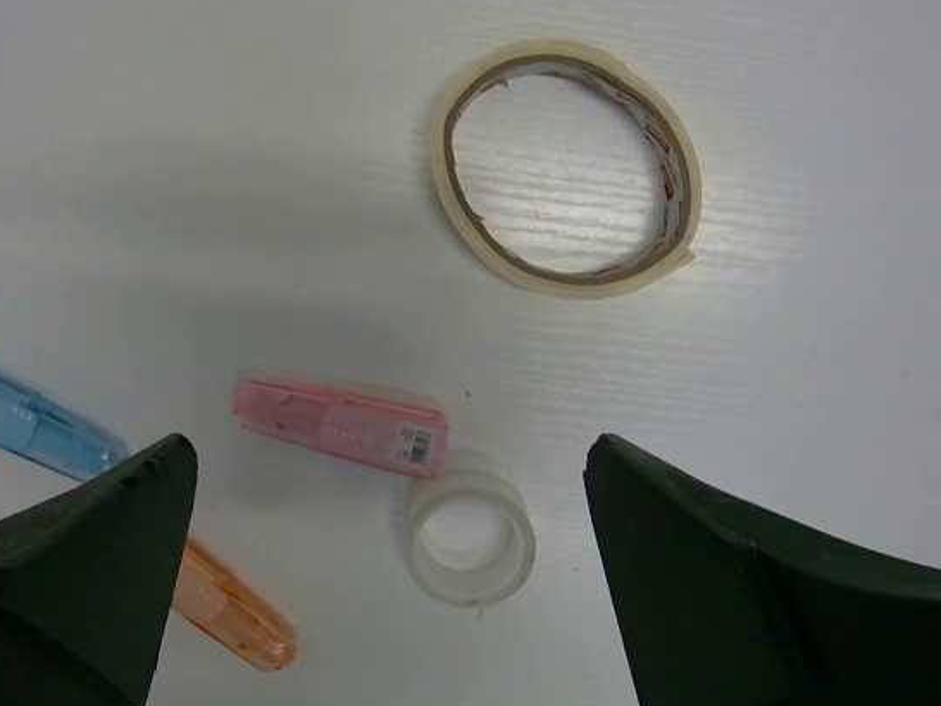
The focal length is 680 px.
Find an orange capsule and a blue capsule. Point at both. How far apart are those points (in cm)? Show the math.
Orange capsule: pixel (236, 606), depth ≈ 27.5 cm
Blue capsule: pixel (18, 419), depth ≈ 26.2 cm
Offset in the image plane ≈ 11.4 cm
Depth offset = 27.5 - 26.2 = 1.3 cm
Straight-line distance = √(offset in the image plane² + depth offset²) = √(11.4² + 1.3²) = 11.5 cm
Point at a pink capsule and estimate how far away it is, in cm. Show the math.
Pixel: (338, 421)
Edge pixels: (237, 395), (447, 448)
Size in pixels = √((447 - 237)² + (448 - 395)²) = 217 px
Actual size ≈ 8.2 cm
Distance = focal length · actual size / size in pixels = 680 · 8.2 / 217 = 25.7 cm
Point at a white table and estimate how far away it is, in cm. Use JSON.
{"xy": [99, 133], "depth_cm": 25.2}
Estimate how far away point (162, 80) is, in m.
0.247
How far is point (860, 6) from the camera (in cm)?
22.9
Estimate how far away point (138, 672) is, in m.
0.115
